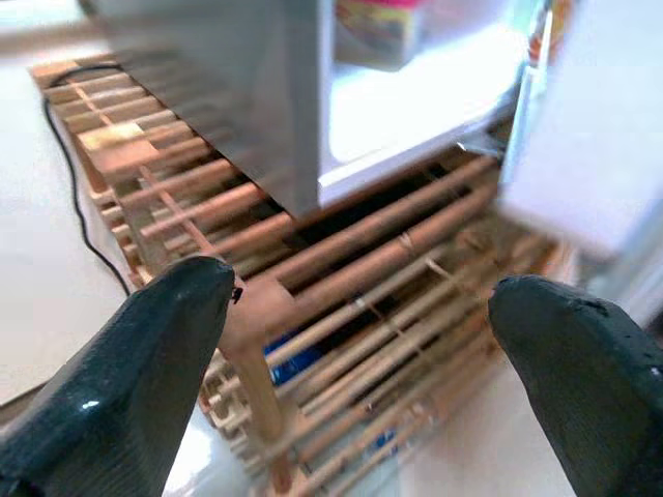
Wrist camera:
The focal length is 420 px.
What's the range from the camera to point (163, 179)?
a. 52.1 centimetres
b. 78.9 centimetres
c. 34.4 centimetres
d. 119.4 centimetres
c
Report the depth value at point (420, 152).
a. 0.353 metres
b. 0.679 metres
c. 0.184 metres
a
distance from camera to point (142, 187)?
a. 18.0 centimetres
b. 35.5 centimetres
b
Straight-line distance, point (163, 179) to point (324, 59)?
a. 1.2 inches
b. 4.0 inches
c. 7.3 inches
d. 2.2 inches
c
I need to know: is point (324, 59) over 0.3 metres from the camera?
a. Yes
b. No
b
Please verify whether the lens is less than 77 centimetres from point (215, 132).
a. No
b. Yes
b
